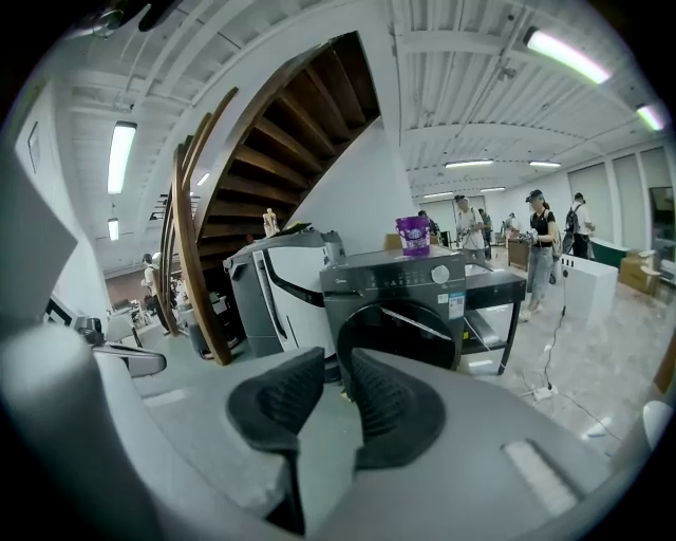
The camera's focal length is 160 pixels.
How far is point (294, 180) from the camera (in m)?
1.666
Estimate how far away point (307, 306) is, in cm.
93.5
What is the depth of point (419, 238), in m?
0.693
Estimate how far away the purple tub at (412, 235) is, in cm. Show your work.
Physical size ≈ 14.2 cm
Edge pixels: (399, 236), (429, 236)
Apparent size = 429 - 399 = 30 px
Distance = focal length · physical size / apparent size = 160 · 14.2 / 30 = 75.7 cm
